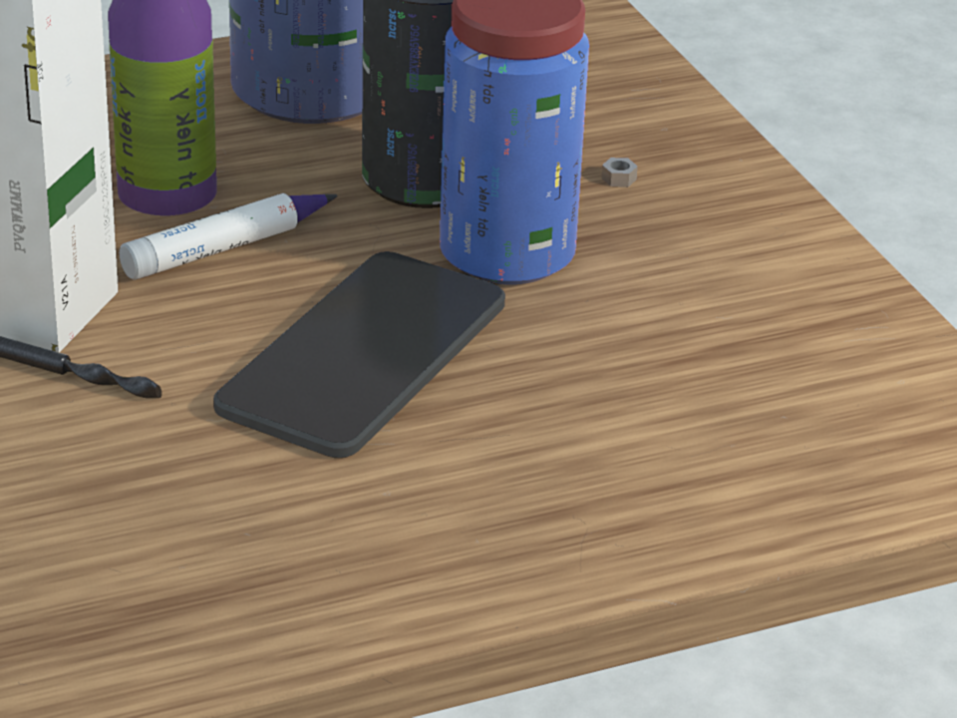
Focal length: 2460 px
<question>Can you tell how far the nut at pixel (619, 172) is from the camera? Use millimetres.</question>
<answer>~1287 millimeters.</answer>
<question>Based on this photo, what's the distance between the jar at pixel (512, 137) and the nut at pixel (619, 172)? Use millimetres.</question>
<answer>~144 millimeters.</answer>
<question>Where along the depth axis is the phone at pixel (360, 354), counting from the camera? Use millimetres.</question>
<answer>~1139 millimeters.</answer>
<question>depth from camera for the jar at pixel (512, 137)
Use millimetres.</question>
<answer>~1155 millimeters.</answer>
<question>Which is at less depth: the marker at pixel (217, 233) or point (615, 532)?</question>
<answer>Point (615, 532).</answer>
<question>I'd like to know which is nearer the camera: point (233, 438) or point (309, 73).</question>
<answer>Point (233, 438).</answer>
